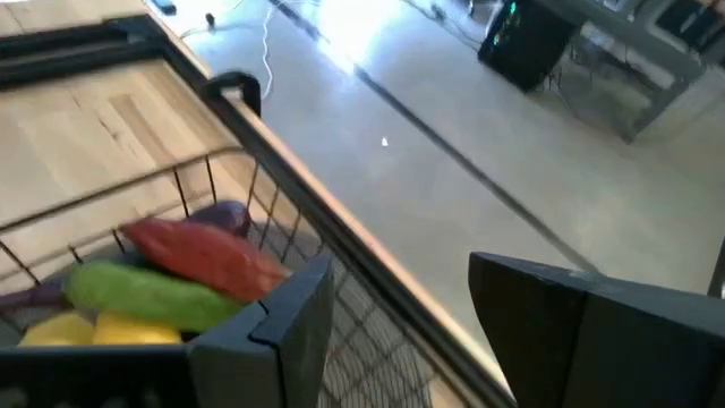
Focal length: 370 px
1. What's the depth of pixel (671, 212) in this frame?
About 220.9 cm.
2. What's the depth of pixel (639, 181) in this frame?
About 232.4 cm.
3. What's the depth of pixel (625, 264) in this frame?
About 184.2 cm.
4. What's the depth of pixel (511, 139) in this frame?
About 226.1 cm.
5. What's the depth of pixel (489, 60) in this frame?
About 276.6 cm.
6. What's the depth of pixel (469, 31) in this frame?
About 308.3 cm.
